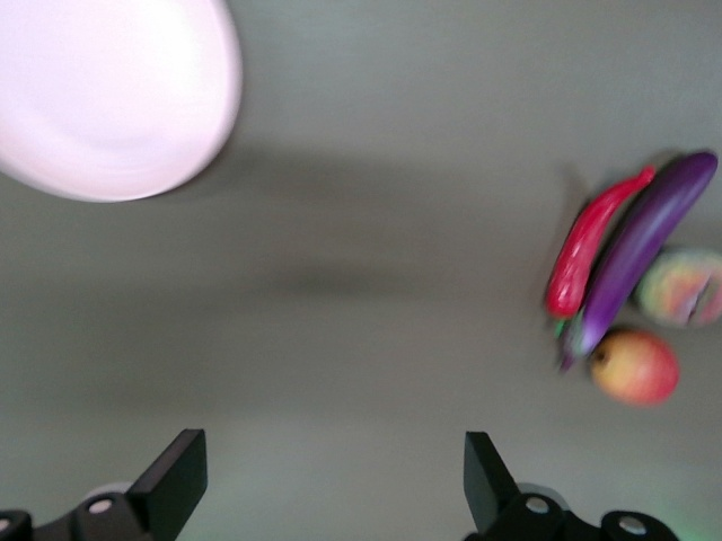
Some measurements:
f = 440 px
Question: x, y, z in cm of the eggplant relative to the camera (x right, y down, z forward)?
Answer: (26.9, -6.5, 39.0)

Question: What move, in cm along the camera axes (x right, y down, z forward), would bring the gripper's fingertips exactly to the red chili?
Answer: (21.0, -6.2, 25.8)

